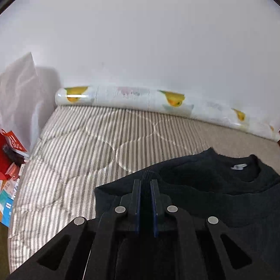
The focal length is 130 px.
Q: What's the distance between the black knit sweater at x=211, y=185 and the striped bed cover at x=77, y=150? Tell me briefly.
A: Roughly 9.1 inches.
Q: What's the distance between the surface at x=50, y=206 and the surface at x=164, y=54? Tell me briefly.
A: Roughly 14.5 inches.
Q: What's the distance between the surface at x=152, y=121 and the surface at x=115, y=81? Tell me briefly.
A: Roughly 5.6 inches.
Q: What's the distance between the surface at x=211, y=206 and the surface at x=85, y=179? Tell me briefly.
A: Roughly 7.3 inches.
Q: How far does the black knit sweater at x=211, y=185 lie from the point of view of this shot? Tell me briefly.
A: I'd say 7.2 inches.
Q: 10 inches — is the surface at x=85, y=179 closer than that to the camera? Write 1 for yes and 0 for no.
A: 1
